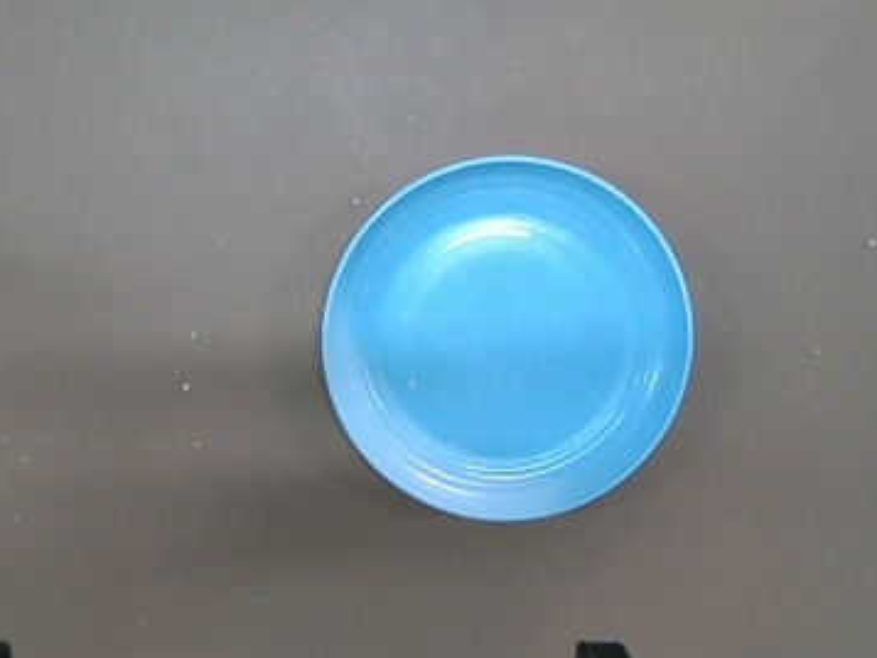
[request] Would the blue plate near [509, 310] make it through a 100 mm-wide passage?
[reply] No
